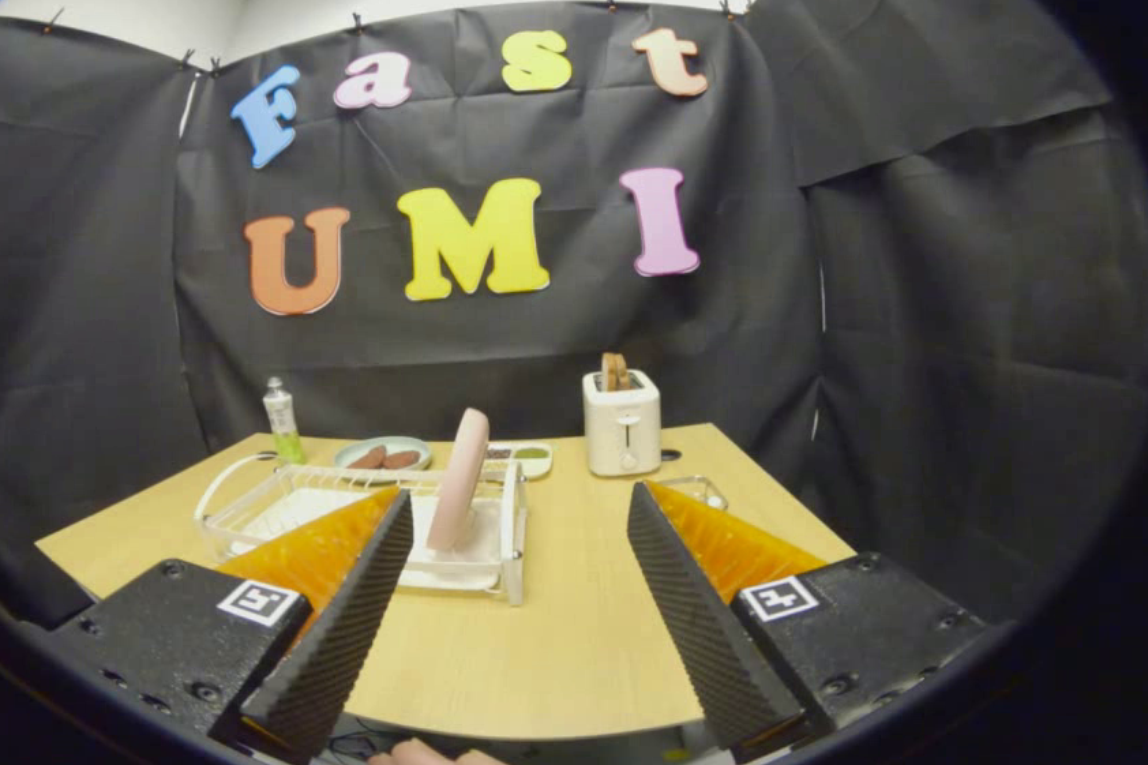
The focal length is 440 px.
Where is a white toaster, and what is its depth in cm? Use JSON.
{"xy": [622, 424], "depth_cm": 66.8}
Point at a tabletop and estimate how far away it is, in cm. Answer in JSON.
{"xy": [563, 623], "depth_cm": 31.8}
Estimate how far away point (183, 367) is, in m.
0.939
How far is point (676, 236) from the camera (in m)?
1.008
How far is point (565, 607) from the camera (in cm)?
34.5
